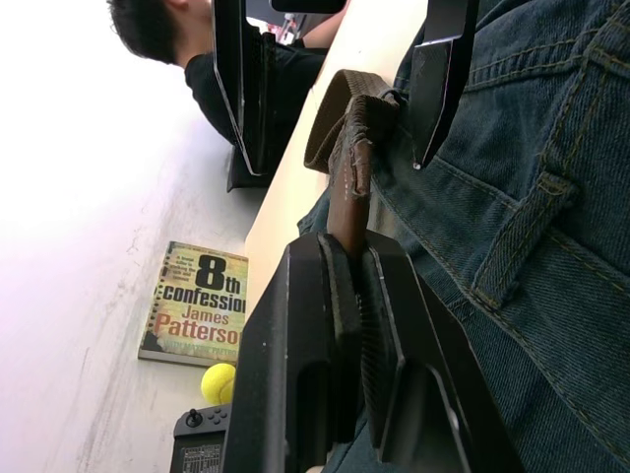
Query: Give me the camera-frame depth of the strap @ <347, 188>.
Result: ~3.2in
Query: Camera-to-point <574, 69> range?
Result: ~5.9in
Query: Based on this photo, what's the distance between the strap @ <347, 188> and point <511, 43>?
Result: ~6.7in
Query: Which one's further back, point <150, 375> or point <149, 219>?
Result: Point <149, 219>
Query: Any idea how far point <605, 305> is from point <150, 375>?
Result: ~24.5in
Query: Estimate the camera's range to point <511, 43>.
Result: ~7.6in
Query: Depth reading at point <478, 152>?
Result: ~8.0in
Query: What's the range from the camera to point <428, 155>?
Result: ~5.7in
